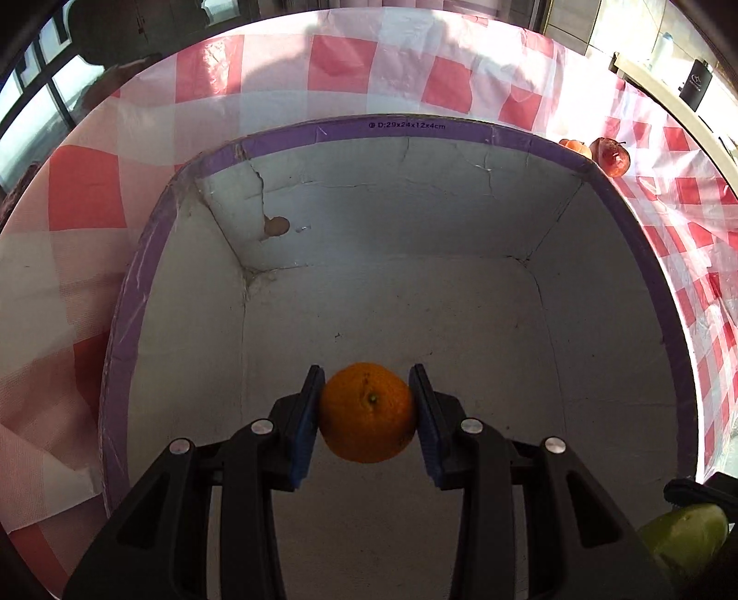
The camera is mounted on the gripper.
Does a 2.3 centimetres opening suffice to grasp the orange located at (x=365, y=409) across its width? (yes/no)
no
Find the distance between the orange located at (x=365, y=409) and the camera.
91 millimetres
